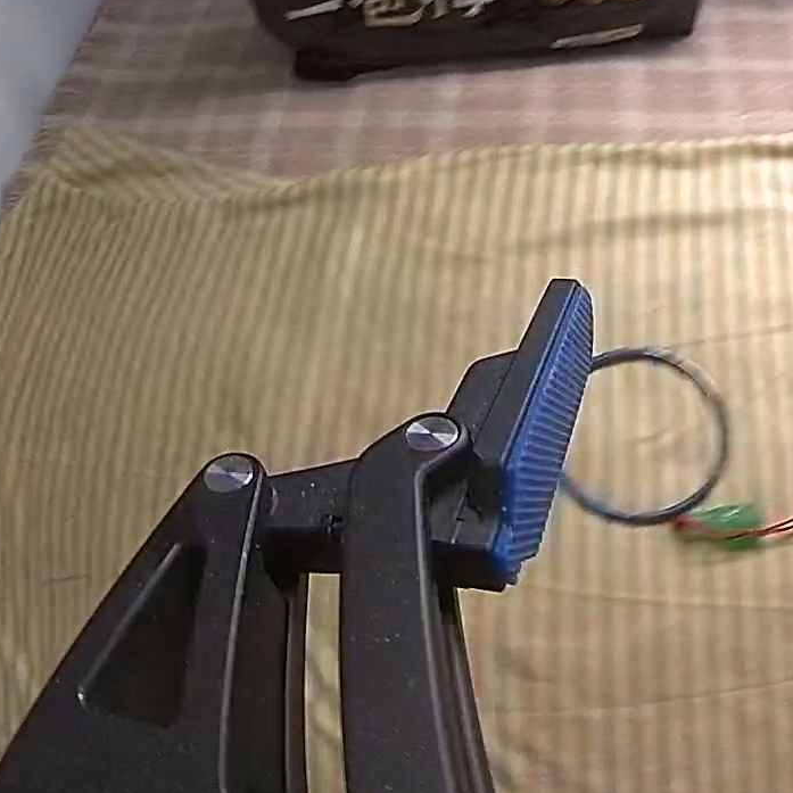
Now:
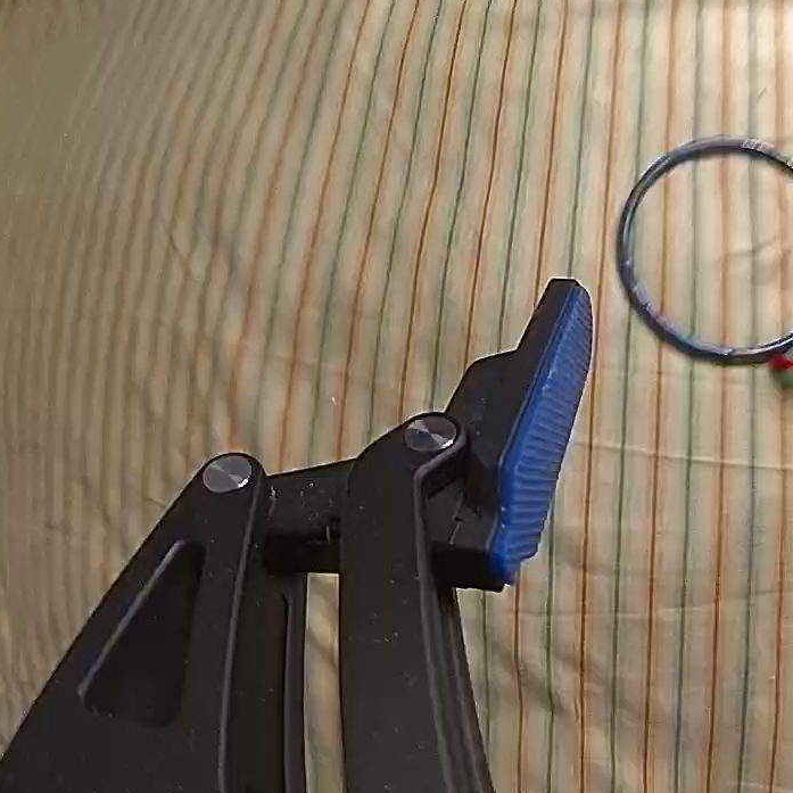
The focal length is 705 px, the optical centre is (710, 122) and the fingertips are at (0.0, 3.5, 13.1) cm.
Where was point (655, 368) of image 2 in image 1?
[578, 526]
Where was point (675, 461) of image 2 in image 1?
[595, 596]
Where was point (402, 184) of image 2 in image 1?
[379, 388]
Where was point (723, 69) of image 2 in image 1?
[627, 291]
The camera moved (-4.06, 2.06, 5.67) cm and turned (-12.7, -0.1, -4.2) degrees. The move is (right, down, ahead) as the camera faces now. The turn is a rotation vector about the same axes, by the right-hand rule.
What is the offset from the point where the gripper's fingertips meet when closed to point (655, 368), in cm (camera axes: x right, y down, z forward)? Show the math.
In image 1: (578, 526)
Lens distortion: too large to triangulate
Estimated depth ≈ 19.2 cm
Right of the camera ≈ -1.6 cm
Down from the camera ≈ 7.0 cm
From the fingertips = (right, down, depth) - fingertips = (-1.6, 7.0, 19.2) - (0.0, 3.5, 13.1) = (-1.6, 3.5, 6.1) cm
Would the fingertips close on that exact spot? no
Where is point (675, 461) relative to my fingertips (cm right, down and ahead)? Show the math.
In image 1: (595, 596)
Lens distortion: too large to triangulate
Estimated depth ≈ 18.0 cm
Right of the camera ≈ -1.0 cm
Down from the camera ≈ 9.4 cm
From the fingertips = (right, down, depth) - fingertips = (-1.0, 9.4, 18.0) - (0.0, 3.5, 13.1) = (-1.0, 5.9, 4.9) cm
Would the fingertips close on that exact spot? no
